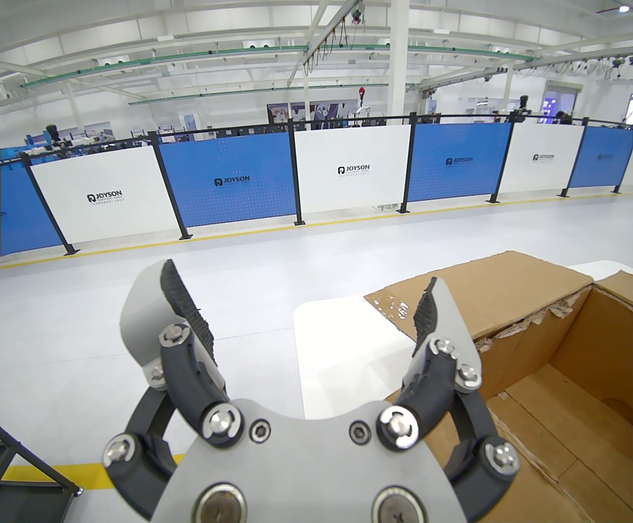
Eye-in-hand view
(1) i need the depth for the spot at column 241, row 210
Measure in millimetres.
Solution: 2784 mm.
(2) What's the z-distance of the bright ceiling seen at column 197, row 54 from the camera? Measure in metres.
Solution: 6.382 m.
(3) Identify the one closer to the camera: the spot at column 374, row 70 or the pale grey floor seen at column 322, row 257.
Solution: The pale grey floor seen at column 322, row 257.
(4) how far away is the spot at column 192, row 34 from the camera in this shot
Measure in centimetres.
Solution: 609.5 cm.
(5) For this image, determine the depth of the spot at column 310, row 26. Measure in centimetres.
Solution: 608.3 cm.
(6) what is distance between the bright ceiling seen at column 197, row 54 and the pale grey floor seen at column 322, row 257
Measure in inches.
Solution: 316.2 in.
